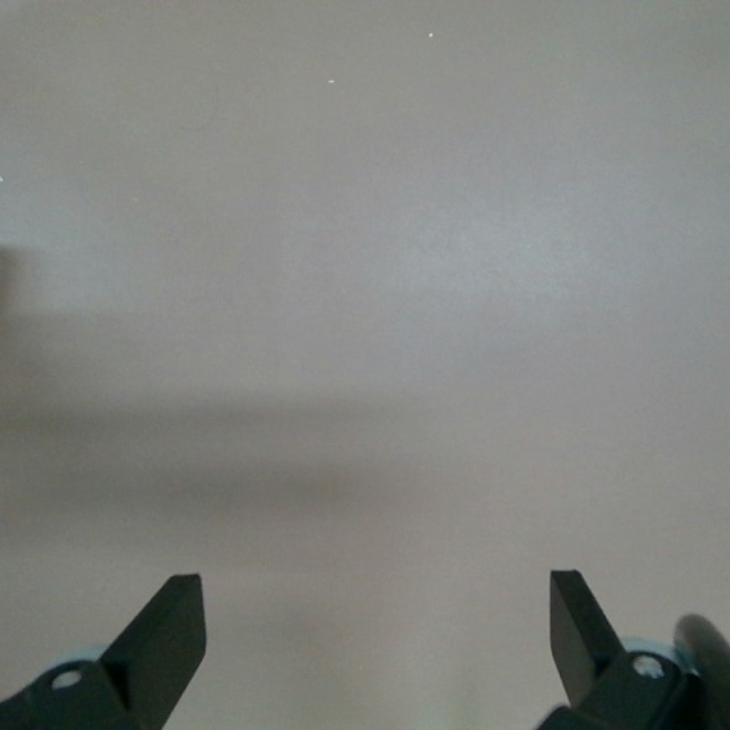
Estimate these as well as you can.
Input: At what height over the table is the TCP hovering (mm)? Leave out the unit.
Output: 481
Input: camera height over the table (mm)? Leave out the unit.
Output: 639
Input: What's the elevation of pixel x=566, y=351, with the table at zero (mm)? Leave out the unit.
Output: 0
